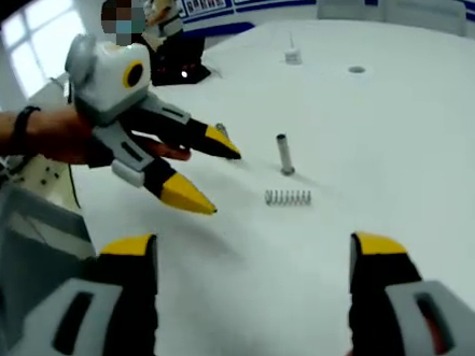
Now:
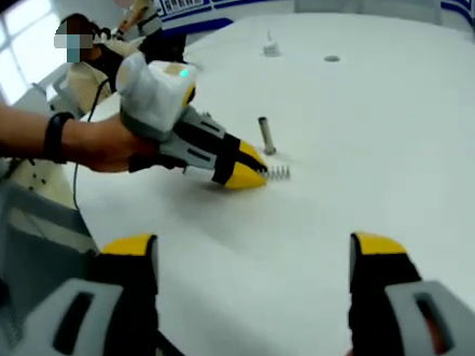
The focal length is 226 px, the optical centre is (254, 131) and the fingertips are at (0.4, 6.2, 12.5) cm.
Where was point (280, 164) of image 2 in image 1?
[301, 188]
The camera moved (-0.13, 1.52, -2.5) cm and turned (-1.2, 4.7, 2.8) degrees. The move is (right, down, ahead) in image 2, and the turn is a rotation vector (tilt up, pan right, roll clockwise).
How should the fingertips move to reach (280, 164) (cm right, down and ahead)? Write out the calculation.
In image 1: (301, 188)
Lens distortion: too large to triangulate
Depth by eye ≈ 29.1 cm
Right of the camera = (x - centre x) * depth / focal length = (280 - 254) * 29.1 / 226 = 3.3 cm
Down from the camera = (y - centre y) * depth / focal length = (164 - 131) * 29.1 / 226 = 4.2 cm
Offset = (right, down, depth) - fingertips = (3.3, 4.2, 29.1) - (0.4, 6.2, 12.5) = (2.9, -2.0, 16.6) cm
Would the fingertips close on that exact spot? no
